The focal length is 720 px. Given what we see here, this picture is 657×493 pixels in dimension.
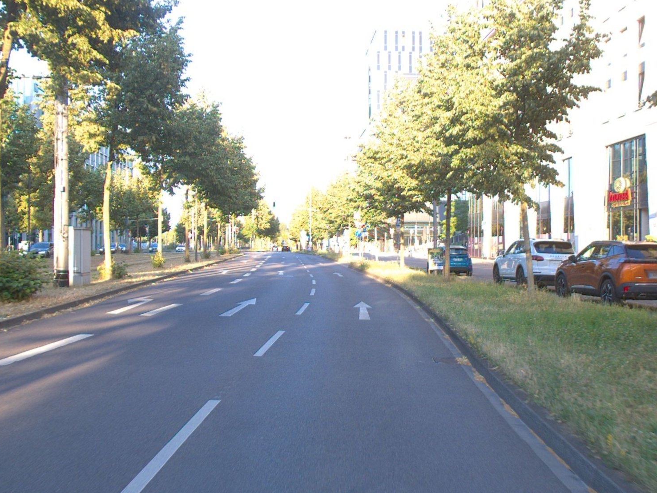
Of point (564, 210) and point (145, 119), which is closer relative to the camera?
point (145, 119)

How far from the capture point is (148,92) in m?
24.0

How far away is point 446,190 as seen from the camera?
27.0 metres

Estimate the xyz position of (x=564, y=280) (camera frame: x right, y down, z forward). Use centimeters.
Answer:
(630, 87, 1905)

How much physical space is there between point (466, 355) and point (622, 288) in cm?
676

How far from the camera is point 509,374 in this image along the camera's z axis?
318 inches

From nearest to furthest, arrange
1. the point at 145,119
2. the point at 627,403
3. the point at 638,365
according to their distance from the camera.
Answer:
the point at 627,403
the point at 638,365
the point at 145,119

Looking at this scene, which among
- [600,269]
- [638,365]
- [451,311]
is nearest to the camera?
[638,365]

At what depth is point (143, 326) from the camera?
13.1 m

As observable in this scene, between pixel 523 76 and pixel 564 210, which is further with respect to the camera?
pixel 564 210

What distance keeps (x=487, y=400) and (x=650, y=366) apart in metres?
2.20

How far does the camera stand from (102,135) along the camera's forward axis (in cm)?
2371

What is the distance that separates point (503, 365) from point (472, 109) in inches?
288

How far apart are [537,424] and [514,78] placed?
10.2 m

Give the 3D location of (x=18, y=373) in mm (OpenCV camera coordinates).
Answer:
(-3671, 1423, 8573)

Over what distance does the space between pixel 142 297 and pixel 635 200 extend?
29.2 meters

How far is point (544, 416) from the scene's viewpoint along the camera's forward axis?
6299 millimetres

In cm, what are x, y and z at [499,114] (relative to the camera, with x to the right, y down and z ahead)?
(352, -258, 1468)

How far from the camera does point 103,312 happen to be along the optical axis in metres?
15.5

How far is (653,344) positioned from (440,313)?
5730 millimetres

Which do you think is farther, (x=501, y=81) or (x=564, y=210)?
(x=564, y=210)

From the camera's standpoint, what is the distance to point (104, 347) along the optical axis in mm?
10491

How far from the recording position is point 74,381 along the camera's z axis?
26.2 ft
